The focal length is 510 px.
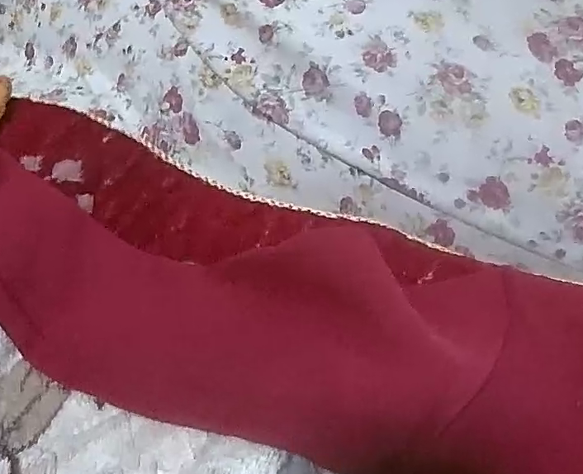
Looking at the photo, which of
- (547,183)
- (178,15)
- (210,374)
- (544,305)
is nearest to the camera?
(210,374)

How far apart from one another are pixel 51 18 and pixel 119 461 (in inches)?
20.58

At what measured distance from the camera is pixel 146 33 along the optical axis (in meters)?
0.46

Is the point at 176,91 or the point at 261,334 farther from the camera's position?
the point at 176,91

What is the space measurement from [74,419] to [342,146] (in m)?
0.28

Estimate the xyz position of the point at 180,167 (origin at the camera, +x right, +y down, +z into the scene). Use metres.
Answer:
(-0.098, -0.065, 0.442)

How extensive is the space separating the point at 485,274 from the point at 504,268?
0.02 metres

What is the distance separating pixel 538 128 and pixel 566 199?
0.06 meters

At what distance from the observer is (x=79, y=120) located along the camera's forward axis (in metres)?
0.42

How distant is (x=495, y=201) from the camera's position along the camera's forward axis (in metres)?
0.37

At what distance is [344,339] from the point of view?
0.748 feet

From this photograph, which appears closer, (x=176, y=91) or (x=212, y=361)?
(x=212, y=361)

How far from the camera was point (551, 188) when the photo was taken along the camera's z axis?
354mm

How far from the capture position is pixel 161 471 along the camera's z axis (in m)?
0.21

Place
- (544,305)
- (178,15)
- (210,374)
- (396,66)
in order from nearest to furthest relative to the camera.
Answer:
(210,374) < (544,305) < (396,66) < (178,15)

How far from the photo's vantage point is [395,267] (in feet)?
1.15

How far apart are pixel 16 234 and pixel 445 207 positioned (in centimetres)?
31.4

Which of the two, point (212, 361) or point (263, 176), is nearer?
point (212, 361)

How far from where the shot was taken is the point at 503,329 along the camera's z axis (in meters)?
0.26

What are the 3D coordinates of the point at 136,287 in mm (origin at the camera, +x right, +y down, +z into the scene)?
(-101, 29, 320)

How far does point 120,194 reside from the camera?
0.39 metres

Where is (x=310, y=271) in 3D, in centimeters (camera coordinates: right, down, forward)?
(1.0, 1.8, 26.8)

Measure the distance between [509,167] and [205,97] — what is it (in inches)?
10.28
